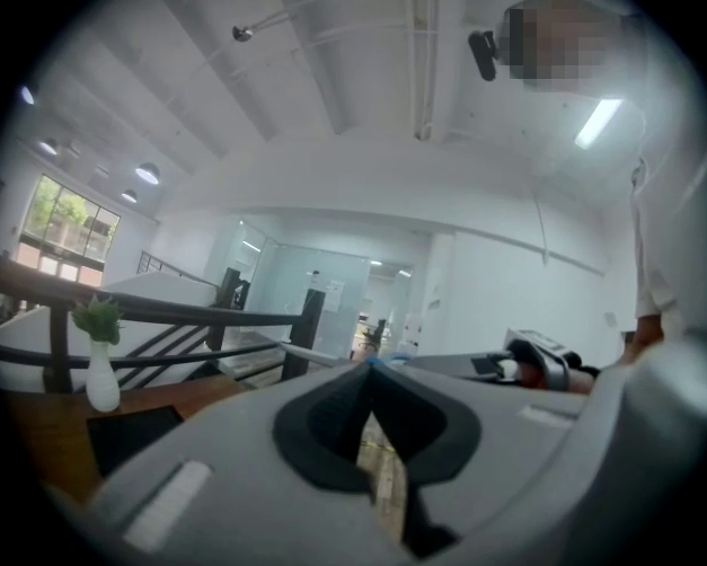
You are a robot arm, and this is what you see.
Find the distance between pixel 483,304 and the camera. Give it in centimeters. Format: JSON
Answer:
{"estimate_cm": 133.4}
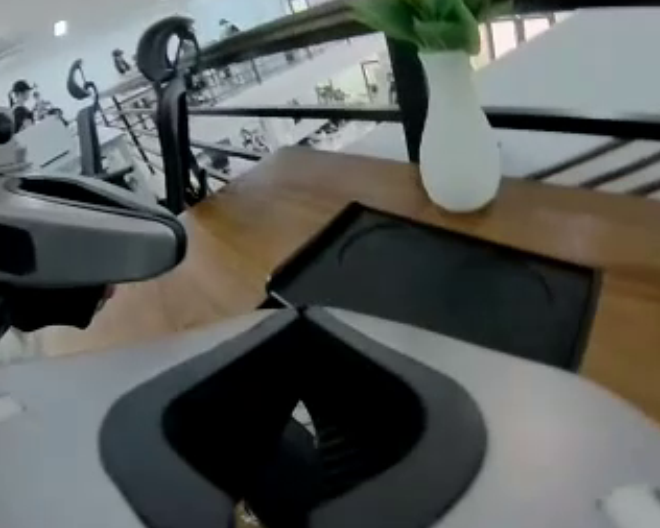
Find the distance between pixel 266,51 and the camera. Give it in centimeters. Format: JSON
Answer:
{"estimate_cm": 63.2}
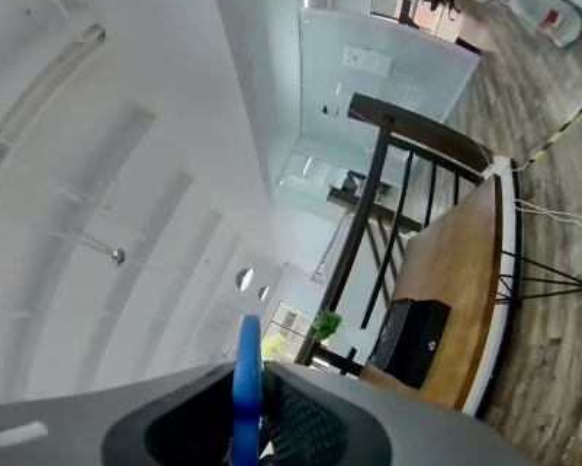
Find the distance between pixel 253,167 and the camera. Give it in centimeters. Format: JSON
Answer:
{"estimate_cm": 287.6}
